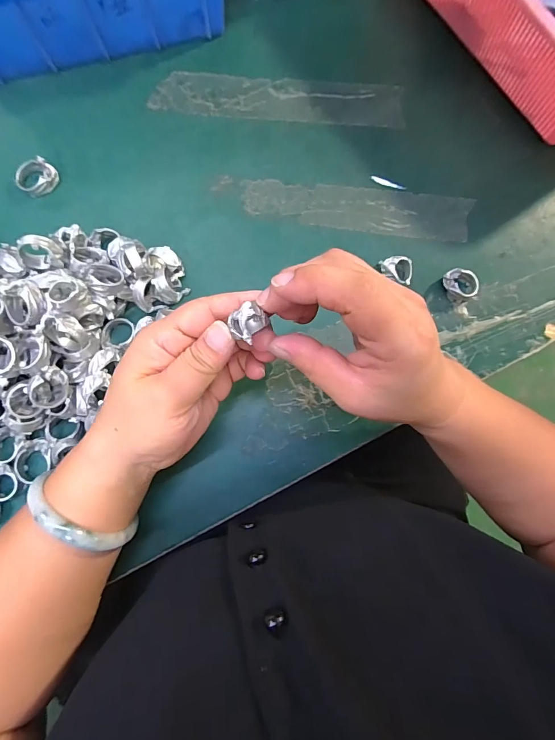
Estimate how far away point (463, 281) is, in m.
0.313
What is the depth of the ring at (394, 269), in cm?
31.6
